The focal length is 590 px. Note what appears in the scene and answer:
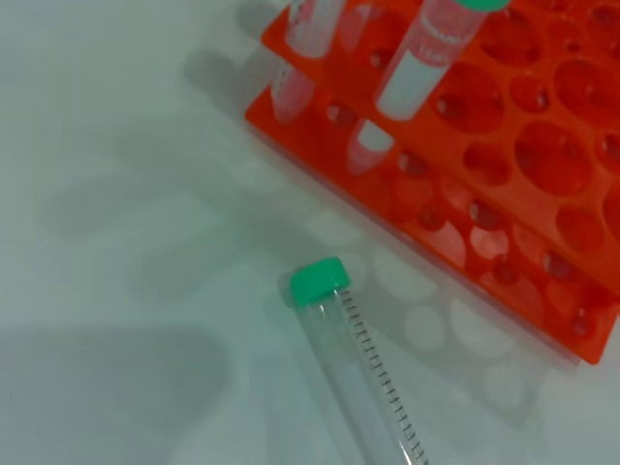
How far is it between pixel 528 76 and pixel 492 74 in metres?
0.01

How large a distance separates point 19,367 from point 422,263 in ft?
0.49

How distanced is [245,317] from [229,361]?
0.02m

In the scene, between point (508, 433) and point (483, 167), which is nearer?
point (483, 167)

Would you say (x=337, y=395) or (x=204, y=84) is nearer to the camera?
(x=337, y=395)

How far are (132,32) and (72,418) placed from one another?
0.499 ft

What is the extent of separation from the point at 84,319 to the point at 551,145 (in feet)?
0.65

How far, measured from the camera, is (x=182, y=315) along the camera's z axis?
0.21 m

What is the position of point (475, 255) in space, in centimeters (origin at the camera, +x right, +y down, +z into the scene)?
(6.8, 0.8, 23.3)

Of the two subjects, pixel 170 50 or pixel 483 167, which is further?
pixel 170 50

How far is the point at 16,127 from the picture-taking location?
8.57 inches

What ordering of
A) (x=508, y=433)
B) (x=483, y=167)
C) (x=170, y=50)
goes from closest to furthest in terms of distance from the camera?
(x=483, y=167) < (x=508, y=433) < (x=170, y=50)

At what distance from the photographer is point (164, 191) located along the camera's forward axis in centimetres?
22.2

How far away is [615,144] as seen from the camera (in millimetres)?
212

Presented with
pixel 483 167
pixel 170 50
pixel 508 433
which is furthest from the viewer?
pixel 170 50

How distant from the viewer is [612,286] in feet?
0.61

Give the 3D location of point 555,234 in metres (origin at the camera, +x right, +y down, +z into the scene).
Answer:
(0.080, 0.000, 0.190)

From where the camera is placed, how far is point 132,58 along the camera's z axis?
0.24 m

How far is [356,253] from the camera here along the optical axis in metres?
0.23

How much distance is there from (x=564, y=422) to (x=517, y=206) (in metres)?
0.09

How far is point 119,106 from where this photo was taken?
0.757 feet

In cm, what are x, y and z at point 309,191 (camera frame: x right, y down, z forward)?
(0.2, -1.8, 23.7)

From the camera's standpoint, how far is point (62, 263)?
0.20 metres
